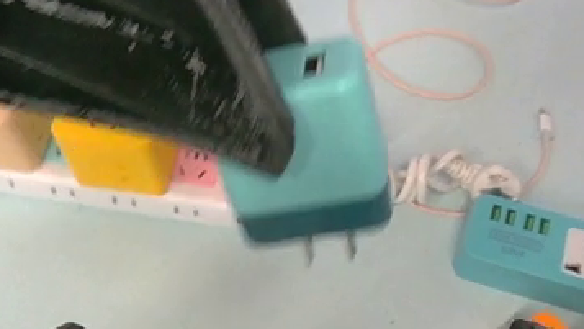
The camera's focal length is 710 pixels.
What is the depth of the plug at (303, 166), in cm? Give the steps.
True size ~ 4.9 cm
Opposite edges: (283, 46), (316, 236)
Size in pixels = sqrt((316 - 283)**2 + (236 - 46)**2) = 193 px
Depth = focal length * true size / size in pixels = 710 * 4.9 / 193 = 18.0 cm
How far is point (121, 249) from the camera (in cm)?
46.5
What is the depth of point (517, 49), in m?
0.555
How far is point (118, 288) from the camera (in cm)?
45.3
